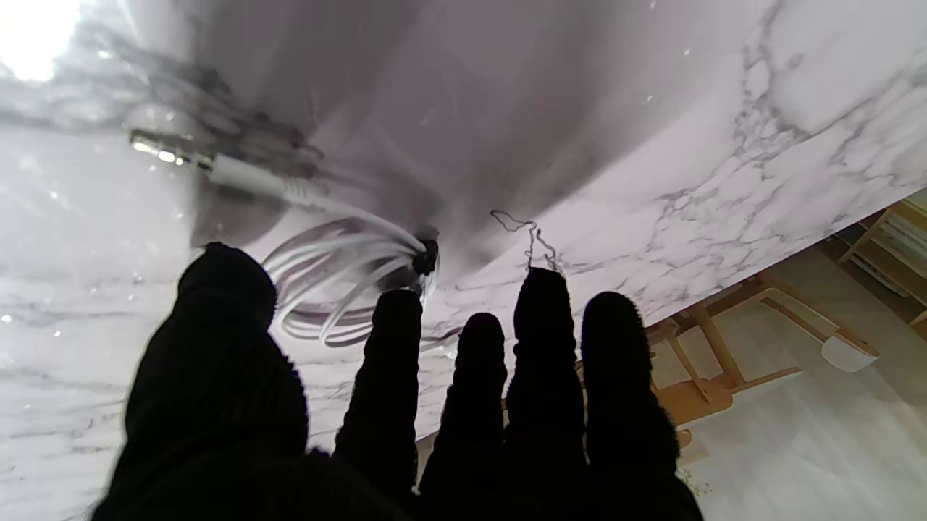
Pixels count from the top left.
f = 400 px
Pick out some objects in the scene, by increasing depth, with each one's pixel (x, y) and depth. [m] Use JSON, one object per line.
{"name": "white audio cable", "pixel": [313, 260], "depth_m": 0.121}
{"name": "wooden bookshelf", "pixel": [891, 267], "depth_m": 0.533}
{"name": "wooden chair", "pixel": [697, 397], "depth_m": 0.583}

